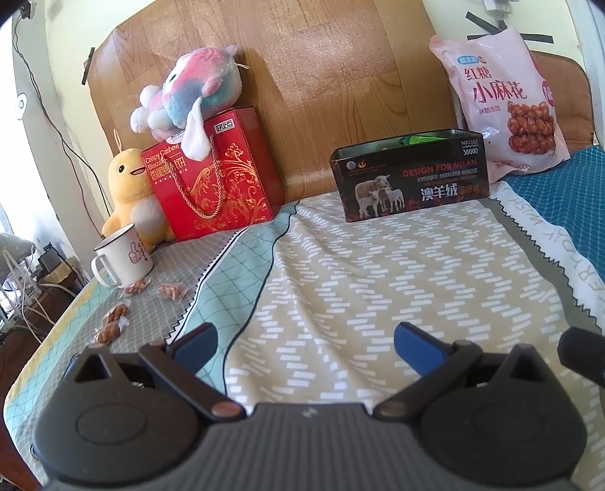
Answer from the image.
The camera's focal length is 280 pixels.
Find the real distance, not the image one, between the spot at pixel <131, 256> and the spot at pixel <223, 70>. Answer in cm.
Approximately 32.8 centimetres
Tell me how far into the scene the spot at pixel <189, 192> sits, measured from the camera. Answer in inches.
Approximately 17.9 inches
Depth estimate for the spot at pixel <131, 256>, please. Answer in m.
Approximately 0.393 metres
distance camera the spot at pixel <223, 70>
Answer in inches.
Approximately 13.6 inches
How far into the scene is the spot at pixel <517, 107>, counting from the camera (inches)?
Approximately 10.8 inches
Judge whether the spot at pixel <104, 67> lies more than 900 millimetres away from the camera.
No
